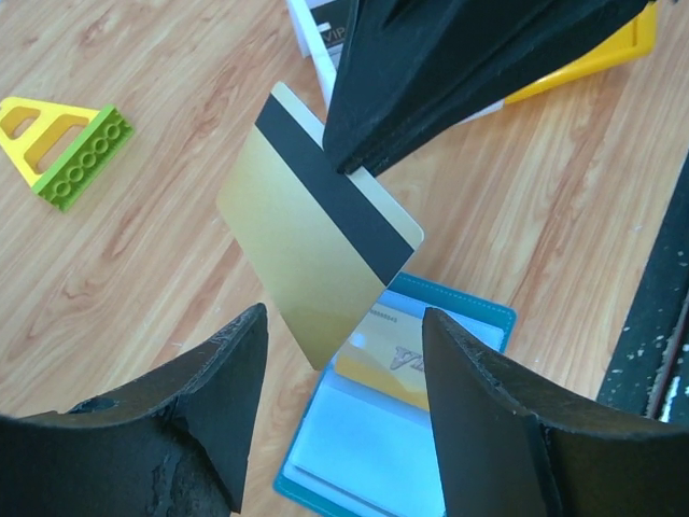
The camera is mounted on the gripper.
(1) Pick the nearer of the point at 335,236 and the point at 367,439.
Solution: point at 335,236
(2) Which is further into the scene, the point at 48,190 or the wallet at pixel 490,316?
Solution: point at 48,190
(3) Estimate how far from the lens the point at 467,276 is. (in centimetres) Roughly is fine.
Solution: 32
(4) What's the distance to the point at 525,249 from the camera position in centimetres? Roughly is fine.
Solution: 32
